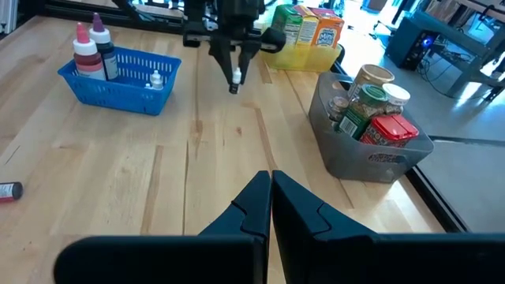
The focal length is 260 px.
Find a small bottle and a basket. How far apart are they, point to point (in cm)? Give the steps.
Small bottle: at (87, 55), depth ≈ 35.8 cm
Basket: at (121, 94), depth ≈ 38.4 cm
Difference in the image plane ≈ 6.2 cm
Depth difference = 38.4 - 35.8 = 2.6 cm
Distance = sqrt(difference in the image plane^2 + depth difference^2) = sqrt(6.2^2 + 2.6^2) = 6.7 cm
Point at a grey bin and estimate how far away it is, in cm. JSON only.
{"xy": [348, 154], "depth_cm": 36.1}
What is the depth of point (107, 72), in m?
0.42
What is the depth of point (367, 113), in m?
0.39
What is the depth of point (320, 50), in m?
0.62
